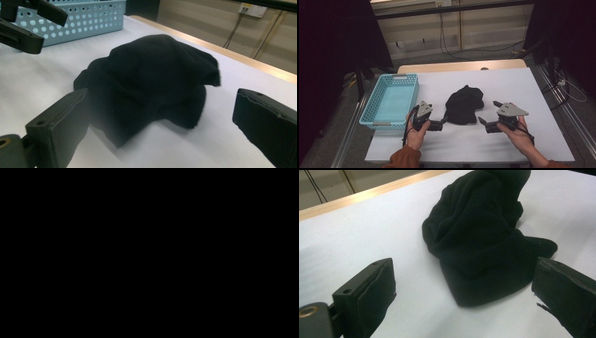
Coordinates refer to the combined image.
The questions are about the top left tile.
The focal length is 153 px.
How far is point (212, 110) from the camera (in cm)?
22.9
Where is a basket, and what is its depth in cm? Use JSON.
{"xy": [87, 17], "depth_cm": 36.2}
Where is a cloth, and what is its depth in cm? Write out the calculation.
Position in the image: (150, 76)
Opposite edges: (136, 39), (157, 120)
Apparent size = sqrt((157 - 136)^2 + (120 - 39)^2) = 84 px
True size: about 11.5 cm
Depth = focal length * true size / apparent size = 153 * 11.5 / 84 = 20.9 cm
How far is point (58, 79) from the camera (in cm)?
25.2
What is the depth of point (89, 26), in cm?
37.6
